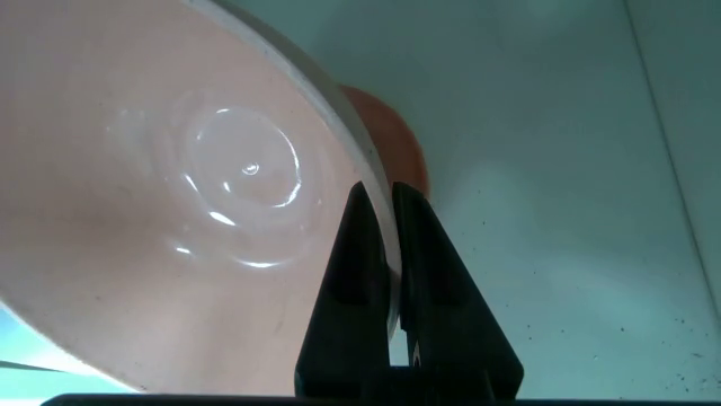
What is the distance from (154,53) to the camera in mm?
129

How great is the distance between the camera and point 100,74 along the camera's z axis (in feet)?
0.441

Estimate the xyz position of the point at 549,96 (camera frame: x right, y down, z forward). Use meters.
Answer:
(0.129, -0.072, 0.243)

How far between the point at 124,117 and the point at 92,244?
58 millimetres

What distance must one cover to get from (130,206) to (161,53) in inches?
2.87

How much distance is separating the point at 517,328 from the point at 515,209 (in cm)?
6.7

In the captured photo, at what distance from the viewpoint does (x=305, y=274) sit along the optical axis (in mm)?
158

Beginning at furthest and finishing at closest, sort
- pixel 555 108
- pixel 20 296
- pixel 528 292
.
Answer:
1. pixel 555 108
2. pixel 528 292
3. pixel 20 296

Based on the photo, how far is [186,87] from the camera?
13.9 centimetres

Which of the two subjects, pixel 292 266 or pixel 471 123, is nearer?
pixel 292 266

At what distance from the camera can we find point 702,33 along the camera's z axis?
0.166m

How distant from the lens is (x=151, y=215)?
16.8cm

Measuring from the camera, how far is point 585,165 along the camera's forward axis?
0.708 feet

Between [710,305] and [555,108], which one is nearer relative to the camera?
[710,305]

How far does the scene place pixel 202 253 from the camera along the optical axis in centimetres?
17.4

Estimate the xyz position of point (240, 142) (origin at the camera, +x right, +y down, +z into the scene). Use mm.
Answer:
(-48, -25, 150)

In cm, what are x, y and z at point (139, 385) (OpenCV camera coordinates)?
(-9.0, 7.5, 15.0)

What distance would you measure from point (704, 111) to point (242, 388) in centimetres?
23.7

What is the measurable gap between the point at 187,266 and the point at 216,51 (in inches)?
3.96

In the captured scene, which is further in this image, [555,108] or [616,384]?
[555,108]

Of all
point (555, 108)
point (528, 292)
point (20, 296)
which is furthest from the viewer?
point (555, 108)

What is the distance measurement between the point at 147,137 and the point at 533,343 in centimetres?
19.7

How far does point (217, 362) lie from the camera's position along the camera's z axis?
0.157 m
